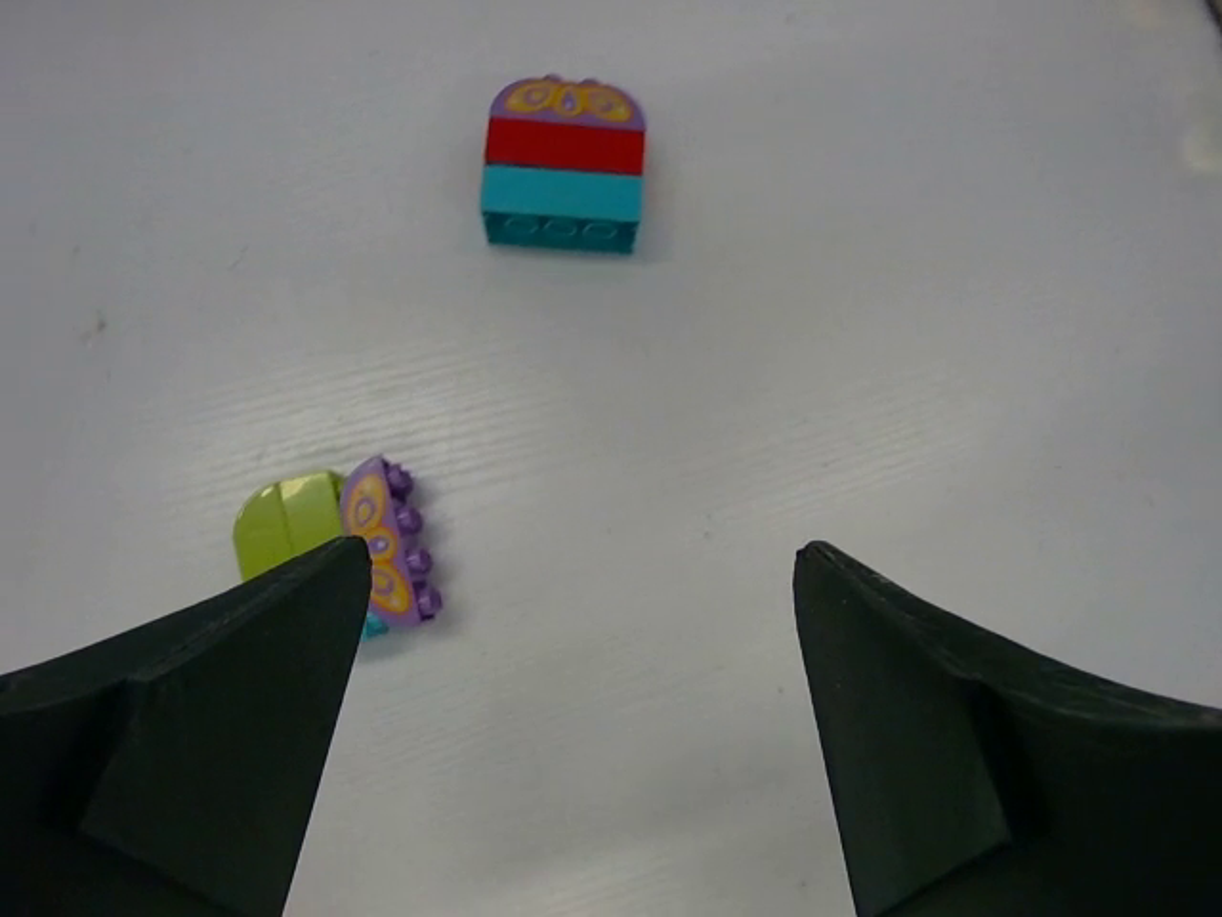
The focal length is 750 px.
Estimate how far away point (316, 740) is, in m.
0.123
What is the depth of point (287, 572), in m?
0.120
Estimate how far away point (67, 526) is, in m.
0.289
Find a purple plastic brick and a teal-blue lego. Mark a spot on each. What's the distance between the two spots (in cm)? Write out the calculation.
Purple plastic brick: at (592, 104), depth ≈ 29.6 cm
Teal-blue lego: at (548, 209), depth ≈ 29.0 cm
Offset across the image ≈ 4.8 cm
Depth offset = 29.6 - 29.0 = 0.6 cm
Straight-line distance = √(offset across the image² + depth offset²) = √(4.8² + 0.6²) = 4.8 cm
